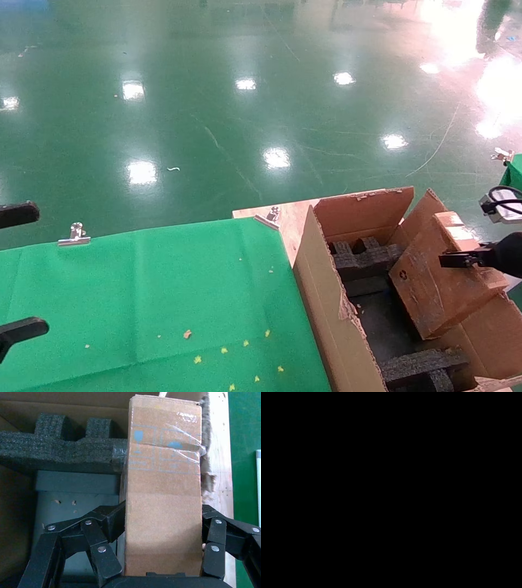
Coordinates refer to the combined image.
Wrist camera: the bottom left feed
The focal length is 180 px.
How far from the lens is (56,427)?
32.6 centimetres

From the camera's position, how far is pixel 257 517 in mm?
377

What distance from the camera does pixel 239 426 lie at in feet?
1.297

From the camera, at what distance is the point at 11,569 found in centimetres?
36.9

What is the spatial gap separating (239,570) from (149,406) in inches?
16.23

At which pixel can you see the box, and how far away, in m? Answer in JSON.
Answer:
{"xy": [162, 498], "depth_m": 0.116}

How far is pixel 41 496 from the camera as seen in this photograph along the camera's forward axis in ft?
1.302

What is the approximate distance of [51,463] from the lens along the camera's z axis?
33.7 cm

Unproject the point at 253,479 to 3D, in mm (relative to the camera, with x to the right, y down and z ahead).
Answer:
(285, -24, 384)

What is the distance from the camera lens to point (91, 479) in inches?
15.10

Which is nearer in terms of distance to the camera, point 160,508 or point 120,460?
point 160,508

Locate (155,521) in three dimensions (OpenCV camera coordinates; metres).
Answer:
(0.016, 0.021, 0.114)

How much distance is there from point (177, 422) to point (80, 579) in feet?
1.230

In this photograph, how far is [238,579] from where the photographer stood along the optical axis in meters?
0.369

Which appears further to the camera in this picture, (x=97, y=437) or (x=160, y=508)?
(x=97, y=437)

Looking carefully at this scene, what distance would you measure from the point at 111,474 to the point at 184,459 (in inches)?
10.77

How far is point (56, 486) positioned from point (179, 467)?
321 millimetres
